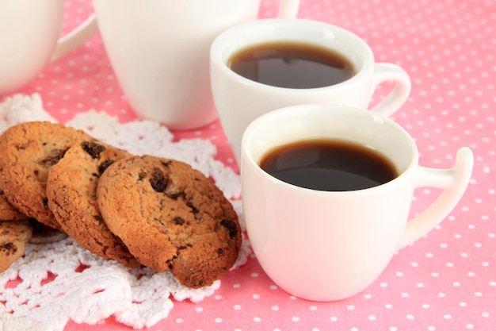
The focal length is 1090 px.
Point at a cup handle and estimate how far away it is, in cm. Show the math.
Pixel: (445, 198)
Edge pixels: (400, 248), (470, 149)
Apparent size = √((470 − 400)² + (248 − 149)²) = 121 px
True size ≈ 4.5 cm
Depth = focal length × true size ÷ apparent size = 1090 × 4.5 ÷ 121 = 40.5 cm
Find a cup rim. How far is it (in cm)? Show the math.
Pixel: (326, 109)
Edge pixels: (242, 139), (417, 153)
Apparent size = √((417 − 242)² + (153 − 139)²) = 176 px
True size ≈ 6.8 cm
Depth = focal length × true size ÷ apparent size = 1090 × 6.8 ÷ 176 = 42.1 cm
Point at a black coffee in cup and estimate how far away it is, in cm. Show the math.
Pixel: (329, 165)
Edge pixels: (261, 160), (397, 171)
Apparent size = √((397 − 261)² + (171 − 160)²) = 136 px
True size ≈ 5.2 cm
Depth = focal length × true size ÷ apparent size = 1090 × 5.2 ÷ 136 = 41.7 cm
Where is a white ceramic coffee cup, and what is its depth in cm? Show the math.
Pixel: (337, 219)
Edge pixels: (247, 225), (471, 171)
Apparent size = √((471 − 247)² + (225 − 171)²) = 230 px
True size ≈ 8.5 cm
Depth = focal length × true size ÷ apparent size = 1090 × 8.5 ÷ 230 = 40.3 cm
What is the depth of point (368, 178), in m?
0.413
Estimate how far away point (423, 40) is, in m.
0.615
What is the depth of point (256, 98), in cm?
45.0
